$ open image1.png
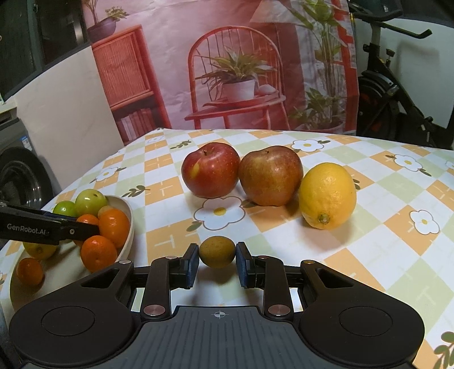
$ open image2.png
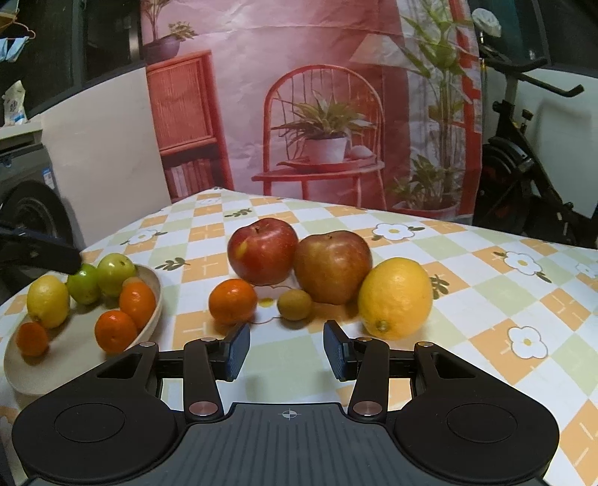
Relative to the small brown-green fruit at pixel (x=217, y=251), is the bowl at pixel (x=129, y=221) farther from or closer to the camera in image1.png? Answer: farther
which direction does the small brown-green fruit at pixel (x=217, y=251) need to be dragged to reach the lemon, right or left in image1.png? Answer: right
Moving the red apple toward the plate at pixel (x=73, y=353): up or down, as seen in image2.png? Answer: down
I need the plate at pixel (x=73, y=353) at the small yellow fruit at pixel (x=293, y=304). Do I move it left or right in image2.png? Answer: right
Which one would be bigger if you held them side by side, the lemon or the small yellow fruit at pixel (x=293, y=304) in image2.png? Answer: the lemon
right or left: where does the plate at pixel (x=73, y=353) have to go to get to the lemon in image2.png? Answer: right
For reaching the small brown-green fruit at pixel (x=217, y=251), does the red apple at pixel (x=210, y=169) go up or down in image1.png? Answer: down
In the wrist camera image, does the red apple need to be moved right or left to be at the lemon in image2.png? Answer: right
